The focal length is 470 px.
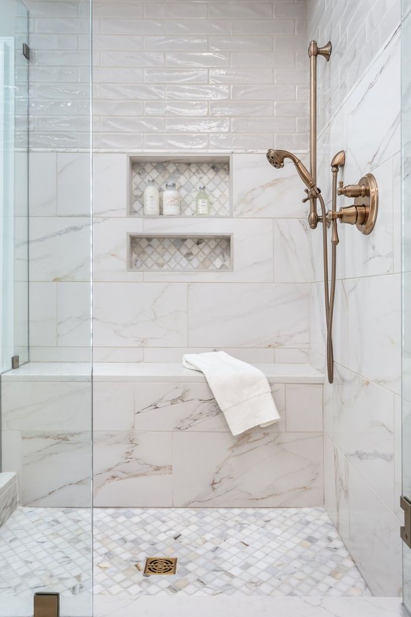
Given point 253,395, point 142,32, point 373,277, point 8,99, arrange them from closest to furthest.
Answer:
point 8,99 < point 373,277 < point 253,395 < point 142,32

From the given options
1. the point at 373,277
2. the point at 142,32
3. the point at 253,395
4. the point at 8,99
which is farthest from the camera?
the point at 142,32

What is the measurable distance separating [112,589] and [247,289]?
60.6 inches

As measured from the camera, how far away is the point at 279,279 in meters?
2.54

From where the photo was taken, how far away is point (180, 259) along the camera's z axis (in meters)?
2.62

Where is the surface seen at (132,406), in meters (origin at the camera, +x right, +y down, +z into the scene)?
(-0.33, 0.43, 2.10)

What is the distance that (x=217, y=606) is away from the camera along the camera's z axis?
94 centimetres

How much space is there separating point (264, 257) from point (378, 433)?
128cm

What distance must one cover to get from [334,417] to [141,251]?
135 cm

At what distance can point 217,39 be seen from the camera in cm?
253

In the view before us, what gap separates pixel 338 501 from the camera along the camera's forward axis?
1855 millimetres

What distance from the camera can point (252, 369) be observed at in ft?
6.89

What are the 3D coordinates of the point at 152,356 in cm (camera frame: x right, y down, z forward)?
(-29, 26, 254)

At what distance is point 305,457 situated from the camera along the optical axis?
211 centimetres

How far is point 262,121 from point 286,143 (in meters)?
0.17

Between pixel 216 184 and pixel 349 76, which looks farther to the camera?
pixel 216 184

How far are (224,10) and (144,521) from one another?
2562 millimetres

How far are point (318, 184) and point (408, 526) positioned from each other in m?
1.73

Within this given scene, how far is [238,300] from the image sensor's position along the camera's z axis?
2.54 meters

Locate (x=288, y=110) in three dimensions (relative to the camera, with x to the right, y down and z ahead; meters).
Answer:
(0.44, -1.06, 2.53)

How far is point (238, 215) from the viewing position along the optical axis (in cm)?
253

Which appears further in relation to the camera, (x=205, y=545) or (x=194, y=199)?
(x=194, y=199)

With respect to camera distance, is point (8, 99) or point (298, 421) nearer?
point (8, 99)
